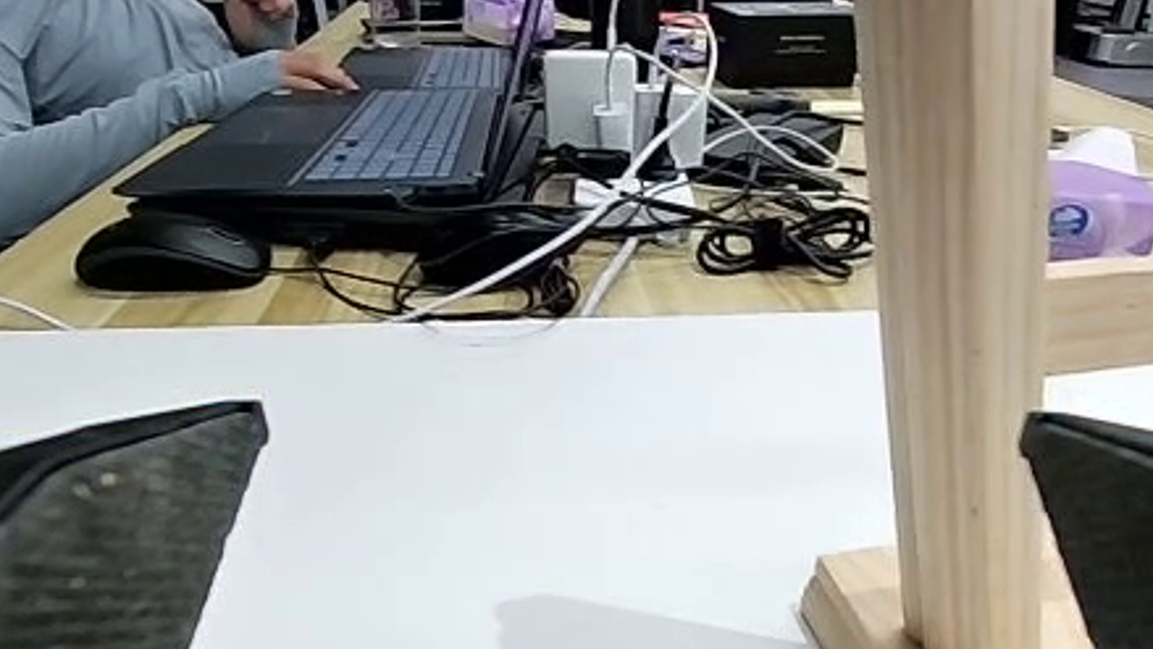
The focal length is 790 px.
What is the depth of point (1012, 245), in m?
0.161
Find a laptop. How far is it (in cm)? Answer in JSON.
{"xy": [348, 145], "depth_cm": 68.0}
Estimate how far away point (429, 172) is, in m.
0.606
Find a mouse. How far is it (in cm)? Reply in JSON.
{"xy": [172, 253], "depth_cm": 49.6}
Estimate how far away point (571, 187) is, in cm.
67.2
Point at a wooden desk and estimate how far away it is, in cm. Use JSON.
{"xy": [705, 290], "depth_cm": 53.9}
